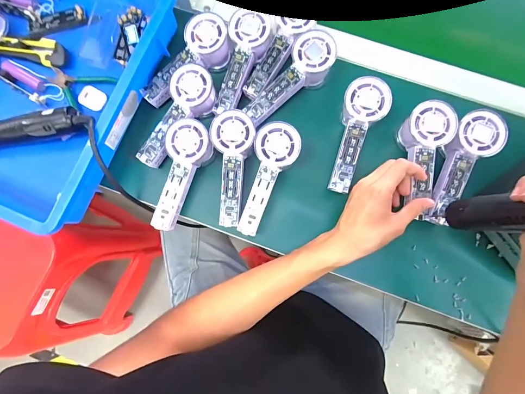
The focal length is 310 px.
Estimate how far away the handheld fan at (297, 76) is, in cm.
44.0
